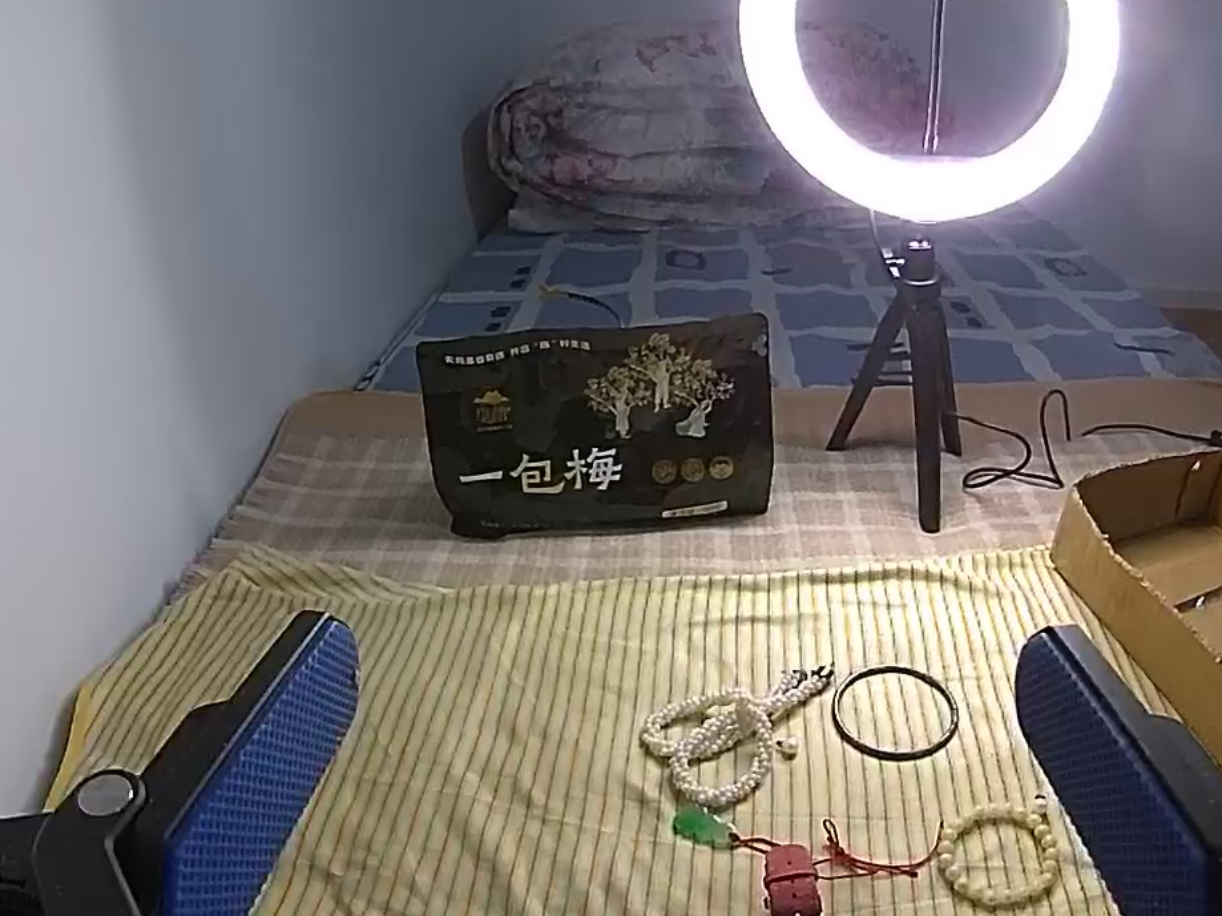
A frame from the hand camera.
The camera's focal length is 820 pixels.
**Question:** Let me know the length of the black bag at [545, 427].
(A) 0.161 meters (B) 0.236 meters
**Answer:** (B) 0.236 meters

**Question:** Could you tell me whether the black bag at [545, 427] would fit into a gap 0.2 meters wide?
(A) Yes (B) No
**Answer:** (A) Yes

**Question:** Straight-line distance, the tripod at [915, 307] to the black bag at [545, 427]?
(A) 0.815 meters (B) 0.271 meters (C) 0.391 meters (D) 0.565 meters
**Answer:** (B) 0.271 meters

